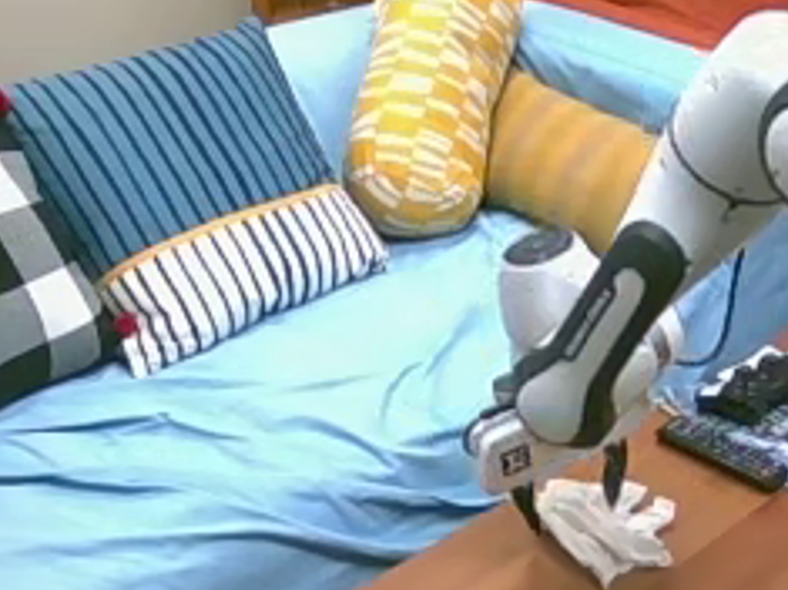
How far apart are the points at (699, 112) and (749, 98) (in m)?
0.050
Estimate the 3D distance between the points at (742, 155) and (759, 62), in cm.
6.7
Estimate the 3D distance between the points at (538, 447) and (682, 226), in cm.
37.9
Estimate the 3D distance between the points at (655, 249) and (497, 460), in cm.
36.6
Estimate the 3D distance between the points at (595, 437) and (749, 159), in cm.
29.5
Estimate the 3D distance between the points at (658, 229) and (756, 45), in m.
0.156
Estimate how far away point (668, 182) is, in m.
0.997
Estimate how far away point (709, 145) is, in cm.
95.4
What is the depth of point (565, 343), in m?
1.092
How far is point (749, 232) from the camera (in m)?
1.012
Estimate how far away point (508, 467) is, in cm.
131.4
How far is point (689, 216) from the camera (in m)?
0.996
